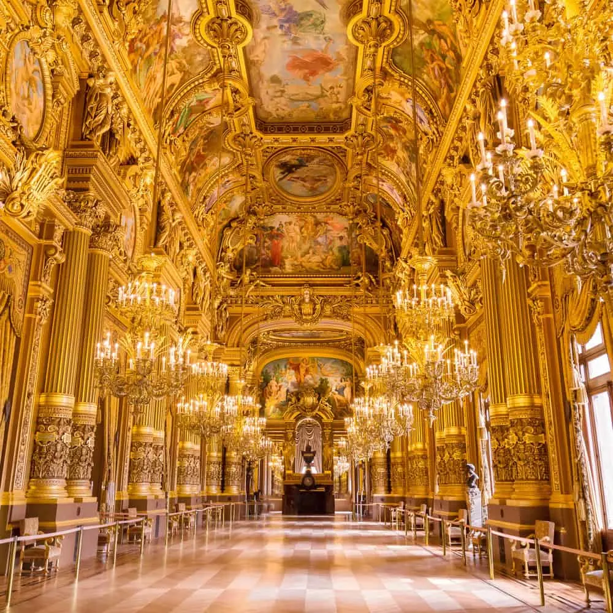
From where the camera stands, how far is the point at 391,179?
2073 centimetres

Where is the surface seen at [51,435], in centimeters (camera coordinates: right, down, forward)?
(-415, 210, 977)

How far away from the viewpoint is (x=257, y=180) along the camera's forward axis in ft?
71.9

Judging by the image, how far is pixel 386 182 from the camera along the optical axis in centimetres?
2166

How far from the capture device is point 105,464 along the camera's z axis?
44.1ft

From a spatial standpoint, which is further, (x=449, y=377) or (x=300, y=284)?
(x=300, y=284)

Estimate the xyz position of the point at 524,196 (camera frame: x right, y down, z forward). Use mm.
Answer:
(1756, -887, 4828)

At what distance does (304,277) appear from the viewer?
26281mm

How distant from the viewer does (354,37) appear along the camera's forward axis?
14.9 meters

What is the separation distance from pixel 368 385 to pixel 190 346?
641cm

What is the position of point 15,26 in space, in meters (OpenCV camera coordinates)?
(-4.31, -4.15, 8.86)

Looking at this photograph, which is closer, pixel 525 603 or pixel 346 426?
pixel 525 603

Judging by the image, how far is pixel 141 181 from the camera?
14.6 m

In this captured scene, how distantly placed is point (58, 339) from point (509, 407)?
7.83 metres

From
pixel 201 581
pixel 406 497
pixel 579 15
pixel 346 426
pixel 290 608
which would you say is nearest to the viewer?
pixel 579 15

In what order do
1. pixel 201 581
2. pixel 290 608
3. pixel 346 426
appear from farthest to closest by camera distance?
pixel 346 426, pixel 201 581, pixel 290 608

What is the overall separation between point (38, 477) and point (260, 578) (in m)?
3.88

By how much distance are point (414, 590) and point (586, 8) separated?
697cm

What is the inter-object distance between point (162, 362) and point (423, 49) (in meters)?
10.2

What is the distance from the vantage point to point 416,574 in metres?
9.41

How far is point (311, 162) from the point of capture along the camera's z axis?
21.3 m

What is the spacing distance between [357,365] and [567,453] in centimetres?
2616
